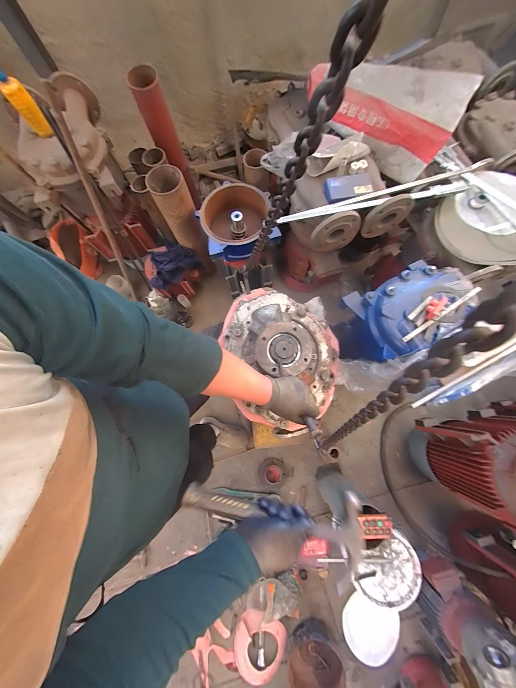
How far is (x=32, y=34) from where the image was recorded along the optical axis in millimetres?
828

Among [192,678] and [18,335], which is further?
[192,678]

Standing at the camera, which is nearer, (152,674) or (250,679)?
(152,674)

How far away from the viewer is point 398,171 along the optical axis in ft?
2.964

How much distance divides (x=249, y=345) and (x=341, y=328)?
19.91 inches

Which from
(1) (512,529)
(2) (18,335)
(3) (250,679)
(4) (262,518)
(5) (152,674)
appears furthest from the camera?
(3) (250,679)

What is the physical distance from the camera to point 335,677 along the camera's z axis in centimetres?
101.4

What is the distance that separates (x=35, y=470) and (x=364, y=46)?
34.2 cm

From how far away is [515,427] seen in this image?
926 mm

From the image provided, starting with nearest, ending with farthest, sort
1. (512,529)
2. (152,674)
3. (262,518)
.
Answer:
(152,674), (262,518), (512,529)

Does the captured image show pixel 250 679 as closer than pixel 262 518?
No

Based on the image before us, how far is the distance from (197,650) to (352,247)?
2.195 metres

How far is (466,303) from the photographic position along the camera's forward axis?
69.7 centimetres

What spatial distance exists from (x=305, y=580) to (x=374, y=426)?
0.854 metres

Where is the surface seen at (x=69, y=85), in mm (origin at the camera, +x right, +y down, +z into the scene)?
(-740, -1012, 905)

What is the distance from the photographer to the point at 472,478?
3.003ft

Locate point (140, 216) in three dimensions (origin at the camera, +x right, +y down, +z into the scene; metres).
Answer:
(-0.719, -0.776, 1.407)

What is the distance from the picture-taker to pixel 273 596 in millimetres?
1027

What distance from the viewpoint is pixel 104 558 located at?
0.284 meters

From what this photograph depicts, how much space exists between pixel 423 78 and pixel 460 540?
1801 mm

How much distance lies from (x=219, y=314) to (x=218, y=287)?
178 mm

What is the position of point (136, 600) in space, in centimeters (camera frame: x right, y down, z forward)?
(-16.5, 35.1, 31.5)

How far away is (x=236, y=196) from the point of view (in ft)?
3.470
